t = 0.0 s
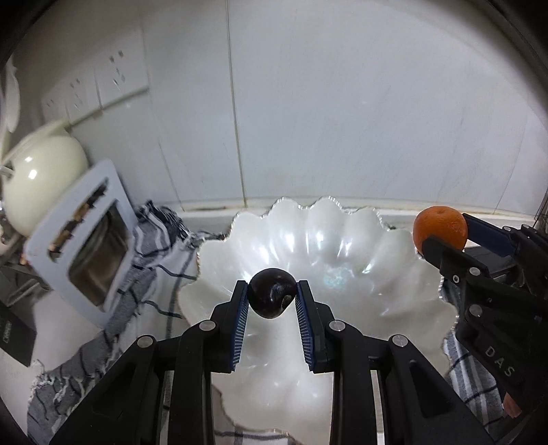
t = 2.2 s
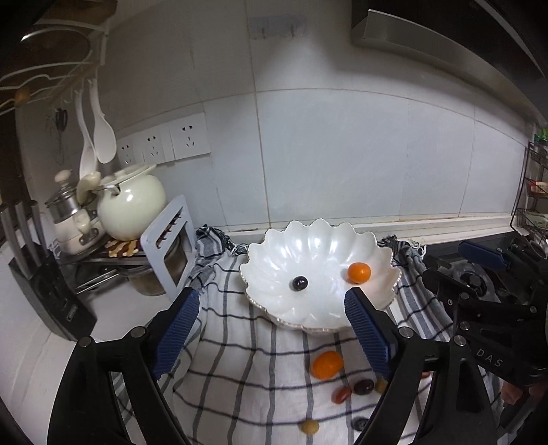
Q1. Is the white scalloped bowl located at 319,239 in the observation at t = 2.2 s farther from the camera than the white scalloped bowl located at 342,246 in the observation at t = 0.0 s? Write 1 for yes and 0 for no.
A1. 1

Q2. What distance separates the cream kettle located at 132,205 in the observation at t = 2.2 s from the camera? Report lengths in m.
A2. 0.317

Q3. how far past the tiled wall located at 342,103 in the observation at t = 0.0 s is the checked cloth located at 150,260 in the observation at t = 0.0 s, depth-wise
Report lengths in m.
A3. 0.061

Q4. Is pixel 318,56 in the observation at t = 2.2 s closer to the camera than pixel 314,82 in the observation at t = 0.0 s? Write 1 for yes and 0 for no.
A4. 0

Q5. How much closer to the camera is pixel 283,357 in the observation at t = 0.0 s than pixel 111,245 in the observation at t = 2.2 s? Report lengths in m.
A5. 0.161

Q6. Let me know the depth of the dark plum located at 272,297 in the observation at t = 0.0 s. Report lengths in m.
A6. 0.108

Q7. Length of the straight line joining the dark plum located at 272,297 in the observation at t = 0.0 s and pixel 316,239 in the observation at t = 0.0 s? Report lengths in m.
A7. 0.187

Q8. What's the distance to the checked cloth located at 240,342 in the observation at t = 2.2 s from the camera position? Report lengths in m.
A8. 0.305

